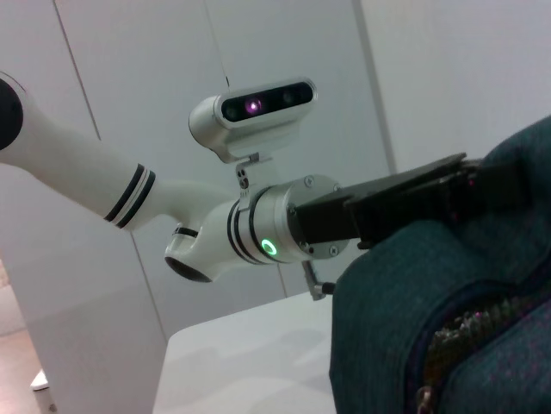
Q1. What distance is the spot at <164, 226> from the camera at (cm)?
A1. roughly 139 cm

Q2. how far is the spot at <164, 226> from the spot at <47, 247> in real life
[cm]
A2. roughly 31 cm

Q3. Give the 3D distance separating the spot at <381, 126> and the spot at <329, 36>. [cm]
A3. roughly 26 cm

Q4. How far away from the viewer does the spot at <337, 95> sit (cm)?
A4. roughly 134 cm

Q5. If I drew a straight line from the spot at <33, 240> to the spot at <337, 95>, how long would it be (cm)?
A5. roughly 88 cm

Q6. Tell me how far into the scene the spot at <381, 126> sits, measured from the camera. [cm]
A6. roughly 136 cm

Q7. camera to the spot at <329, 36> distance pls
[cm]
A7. roughly 131 cm

